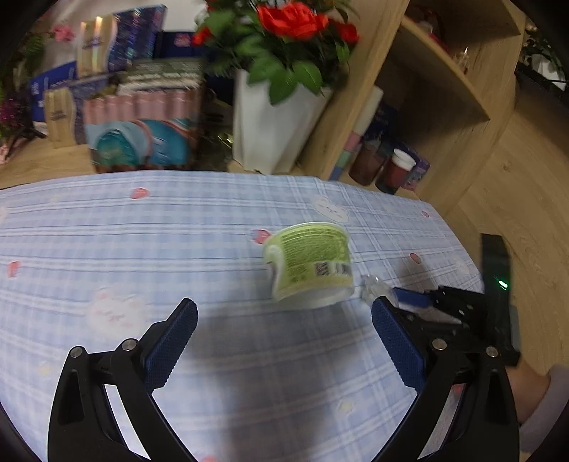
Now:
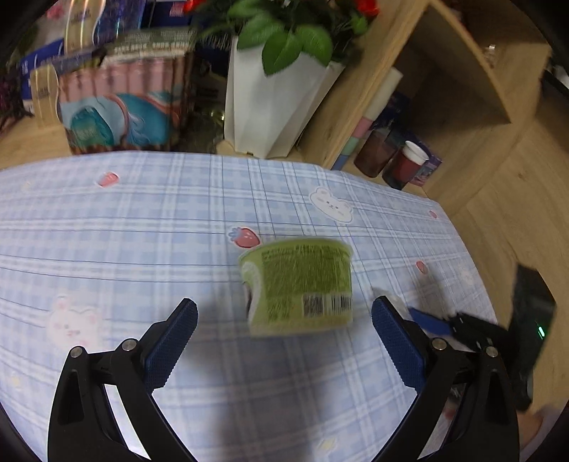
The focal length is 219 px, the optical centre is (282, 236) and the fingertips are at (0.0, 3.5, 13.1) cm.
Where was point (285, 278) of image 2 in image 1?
[300, 251]
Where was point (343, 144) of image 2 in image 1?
[336, 157]
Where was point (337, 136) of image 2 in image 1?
[331, 151]
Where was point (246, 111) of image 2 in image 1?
[253, 134]
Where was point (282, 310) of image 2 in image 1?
[299, 274]
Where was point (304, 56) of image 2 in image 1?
[300, 86]
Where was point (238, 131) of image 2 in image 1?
[246, 152]
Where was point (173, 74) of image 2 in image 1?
[190, 102]
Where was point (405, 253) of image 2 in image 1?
[399, 246]
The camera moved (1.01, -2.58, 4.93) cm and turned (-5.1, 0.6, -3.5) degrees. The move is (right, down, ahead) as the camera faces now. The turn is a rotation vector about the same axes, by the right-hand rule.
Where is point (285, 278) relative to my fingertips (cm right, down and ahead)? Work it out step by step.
Same point in image 1: (300, 251)
Lens distortion: small
With the camera's turn undone = (300, 251) rotated by (5.1, -0.6, 3.5) degrees = (297, 232)
Disparity in y = 232 - 278 = -46 px
Pixels from centre = 232 - 236 = -4 px
Depth = (focal length × move down - pixels from centre × move ahead) / disparity = (219 × (-2.58) - (-4) × 4.93) / (-46) = (-565.02 - (-19.72)) / (-46) = -545.3 / (-46) = 11.9 cm
Right of the camera = (x - centre x) × depth / focal length = (285 - 282) × 11.9 / 219 = 0.2 cm
Down from the camera = (y - centre y) × depth / focal length = (278 - 236) × 11.9 / 219 = 2.3 cm
From the fingertips = (right, down, depth) - fingertips = (0.2, 2.3, 11.9) - (0.0, 3.5, 13.1) = (0.2, -1.2, -1.2) cm
Between the fingers? maybe
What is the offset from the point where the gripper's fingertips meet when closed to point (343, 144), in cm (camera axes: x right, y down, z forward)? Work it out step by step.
Same point in image 1: (336, 157)
Lens distortion: small
With the camera's turn undone = (336, 157) rotated by (5.1, -0.6, 3.5) degrees = (341, 138)
Disparity in y = 138 - 144 = -6 px, too small to triangulate
Depth ≈ 30.4 cm
Right of the camera ≈ 9.1 cm
Down from the camera ≈ -14.0 cm
From the fingertips = (right, down, depth) - fingertips = (9.1, -14.0, 30.4) - (0.0, 3.5, 13.1) = (9.1, -17.5, 17.3) cm
Between the fingers? no
